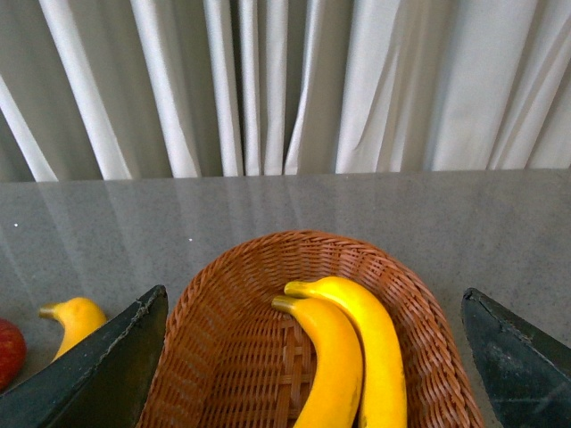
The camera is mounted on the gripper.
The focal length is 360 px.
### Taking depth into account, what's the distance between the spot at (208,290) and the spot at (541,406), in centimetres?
31.1 cm

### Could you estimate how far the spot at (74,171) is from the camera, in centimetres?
70.8 cm

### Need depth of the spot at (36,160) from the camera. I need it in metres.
0.660 m

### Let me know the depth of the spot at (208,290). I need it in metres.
0.354 m

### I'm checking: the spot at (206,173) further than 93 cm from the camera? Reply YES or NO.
NO

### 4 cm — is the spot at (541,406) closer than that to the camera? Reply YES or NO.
NO

